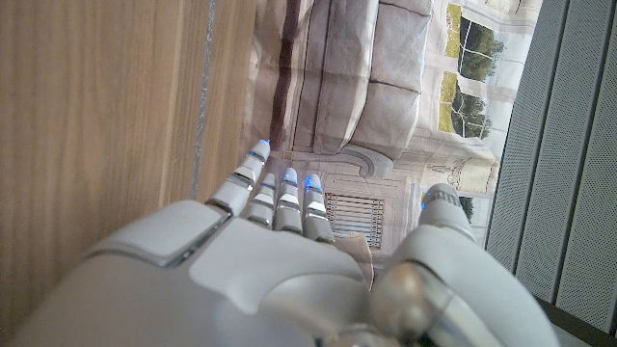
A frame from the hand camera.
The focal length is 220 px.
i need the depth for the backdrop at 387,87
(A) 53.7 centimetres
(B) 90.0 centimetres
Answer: (A)
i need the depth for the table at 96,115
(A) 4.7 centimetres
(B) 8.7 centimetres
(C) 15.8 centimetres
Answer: (C)
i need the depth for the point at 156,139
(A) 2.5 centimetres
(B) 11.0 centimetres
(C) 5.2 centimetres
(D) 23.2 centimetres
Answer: (D)
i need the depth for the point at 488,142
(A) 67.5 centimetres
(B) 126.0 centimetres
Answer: (A)
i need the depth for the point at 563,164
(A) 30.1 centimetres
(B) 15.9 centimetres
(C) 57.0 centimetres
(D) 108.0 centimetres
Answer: (D)
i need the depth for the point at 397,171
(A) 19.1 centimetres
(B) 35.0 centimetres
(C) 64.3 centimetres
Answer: (C)
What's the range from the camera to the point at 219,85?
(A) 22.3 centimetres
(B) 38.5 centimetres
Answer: (B)
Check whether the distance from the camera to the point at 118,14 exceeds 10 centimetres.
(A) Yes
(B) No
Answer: (A)
